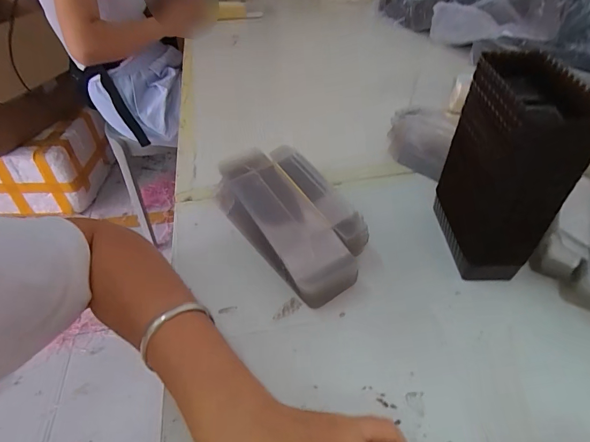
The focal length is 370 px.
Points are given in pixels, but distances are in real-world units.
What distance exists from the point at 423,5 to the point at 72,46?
76.3 centimetres

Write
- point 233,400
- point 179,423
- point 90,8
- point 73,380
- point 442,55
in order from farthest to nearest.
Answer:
point 73,380
point 442,55
point 90,8
point 179,423
point 233,400

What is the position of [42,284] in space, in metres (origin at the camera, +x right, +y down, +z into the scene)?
(-0.163, 0.041, 0.242)

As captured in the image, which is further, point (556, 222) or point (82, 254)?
point (556, 222)

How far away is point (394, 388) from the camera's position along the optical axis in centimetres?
28.7

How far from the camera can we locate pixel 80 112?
1.539 meters

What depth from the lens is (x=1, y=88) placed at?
113.2 centimetres

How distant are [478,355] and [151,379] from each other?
0.975 m

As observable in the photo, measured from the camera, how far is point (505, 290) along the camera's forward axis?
0.358m

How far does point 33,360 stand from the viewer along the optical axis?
1072 mm

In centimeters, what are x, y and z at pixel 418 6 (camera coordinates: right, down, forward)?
(28.1, -48.7, 84.6)

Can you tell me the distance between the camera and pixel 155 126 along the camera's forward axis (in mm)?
1051

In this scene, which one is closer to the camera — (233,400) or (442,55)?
(233,400)

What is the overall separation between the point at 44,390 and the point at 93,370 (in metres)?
0.124

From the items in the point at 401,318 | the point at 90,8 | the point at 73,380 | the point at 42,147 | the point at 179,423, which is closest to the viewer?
the point at 179,423

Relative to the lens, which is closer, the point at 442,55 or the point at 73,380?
the point at 442,55

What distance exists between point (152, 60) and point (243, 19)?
0.273 meters

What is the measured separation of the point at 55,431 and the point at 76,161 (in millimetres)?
1000

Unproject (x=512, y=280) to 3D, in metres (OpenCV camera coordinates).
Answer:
(0.211, 0.058, 0.364)

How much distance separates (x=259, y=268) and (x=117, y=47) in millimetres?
673

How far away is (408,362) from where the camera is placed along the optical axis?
300 mm

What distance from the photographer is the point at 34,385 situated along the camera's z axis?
1.022 meters

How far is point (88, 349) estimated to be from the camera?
111.0cm
